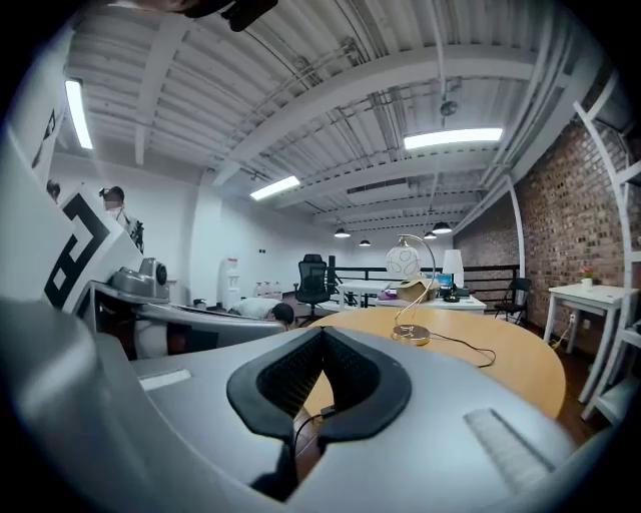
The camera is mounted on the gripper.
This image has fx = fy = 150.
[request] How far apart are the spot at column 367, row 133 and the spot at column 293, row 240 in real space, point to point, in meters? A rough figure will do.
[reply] roughly 3.7 meters
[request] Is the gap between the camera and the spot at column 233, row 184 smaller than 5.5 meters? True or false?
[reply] True.
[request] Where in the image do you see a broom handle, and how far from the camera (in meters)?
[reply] I don't see any broom handle in this image.
